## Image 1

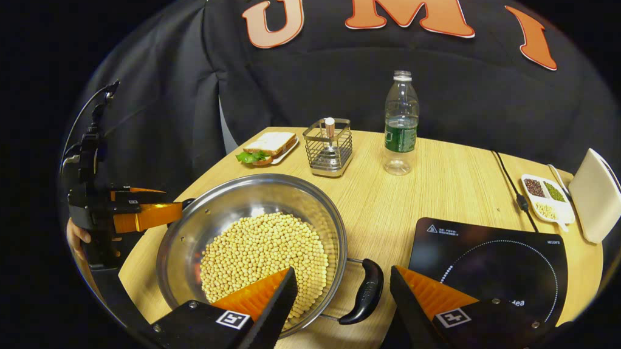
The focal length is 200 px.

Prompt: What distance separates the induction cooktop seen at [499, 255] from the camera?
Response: ~13.6cm

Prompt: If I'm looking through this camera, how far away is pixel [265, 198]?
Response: ~30.5cm

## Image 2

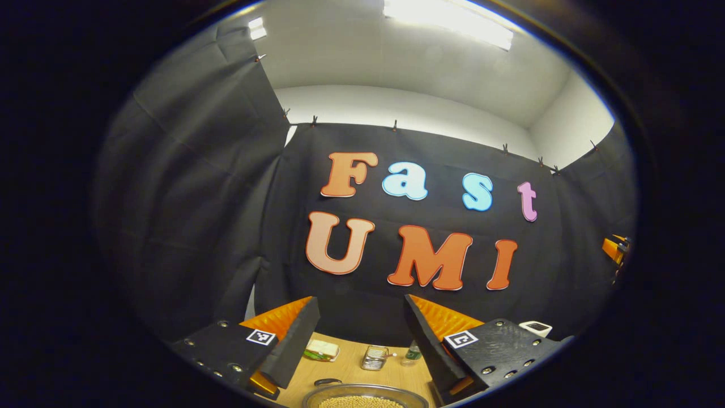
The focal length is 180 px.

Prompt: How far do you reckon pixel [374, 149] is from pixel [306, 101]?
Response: ~136.2cm

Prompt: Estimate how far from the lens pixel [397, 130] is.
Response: ~101.6cm

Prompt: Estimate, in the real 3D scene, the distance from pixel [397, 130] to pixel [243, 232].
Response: ~106.4cm

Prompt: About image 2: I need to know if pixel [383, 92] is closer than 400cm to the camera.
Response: yes

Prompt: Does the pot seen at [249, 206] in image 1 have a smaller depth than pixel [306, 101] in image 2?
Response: yes

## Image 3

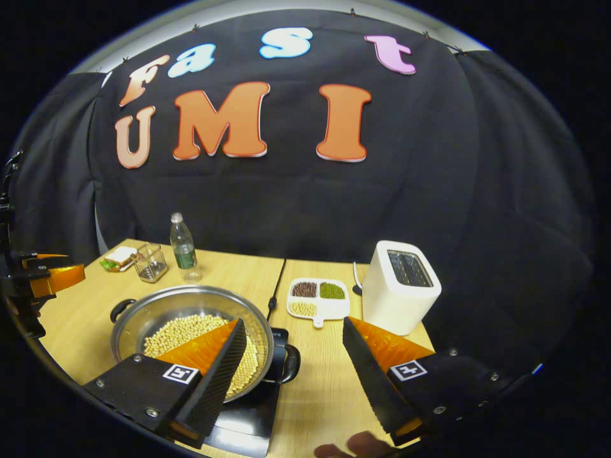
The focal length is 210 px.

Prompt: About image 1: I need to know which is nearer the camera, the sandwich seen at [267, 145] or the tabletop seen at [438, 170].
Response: the tabletop

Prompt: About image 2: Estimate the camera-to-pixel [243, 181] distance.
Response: ~68.3cm

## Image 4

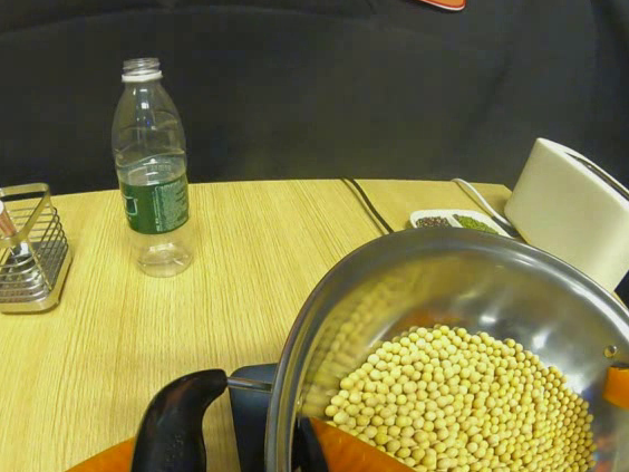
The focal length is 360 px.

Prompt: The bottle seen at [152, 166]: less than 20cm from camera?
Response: no

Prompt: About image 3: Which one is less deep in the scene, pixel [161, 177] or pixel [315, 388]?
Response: pixel [315, 388]

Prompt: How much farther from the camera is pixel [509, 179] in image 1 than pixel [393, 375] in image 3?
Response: 21.8cm

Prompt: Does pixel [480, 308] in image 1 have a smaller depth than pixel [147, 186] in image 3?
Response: yes

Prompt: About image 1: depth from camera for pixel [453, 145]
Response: ~44.5cm

